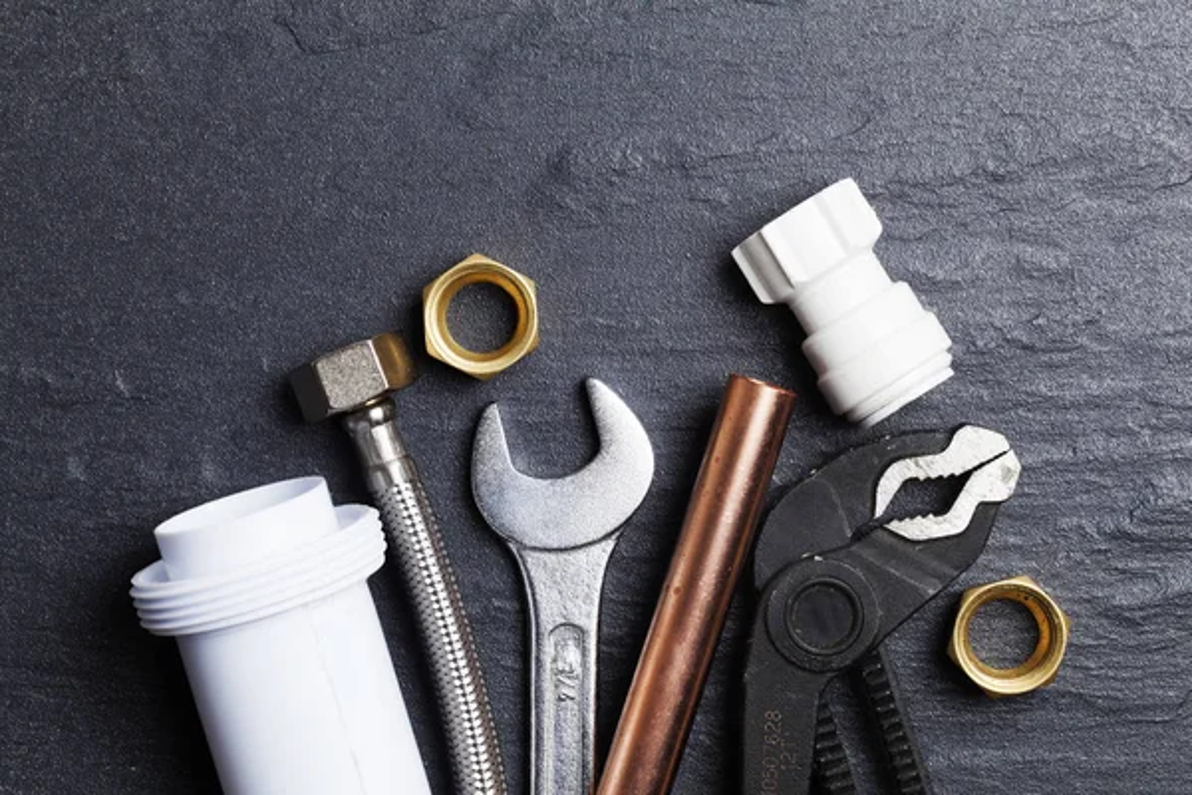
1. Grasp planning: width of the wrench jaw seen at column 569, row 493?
1.7 inches
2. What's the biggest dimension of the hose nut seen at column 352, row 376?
1.0 inches
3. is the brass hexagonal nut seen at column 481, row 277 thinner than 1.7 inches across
Yes
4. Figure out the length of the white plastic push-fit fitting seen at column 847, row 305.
2.0 inches
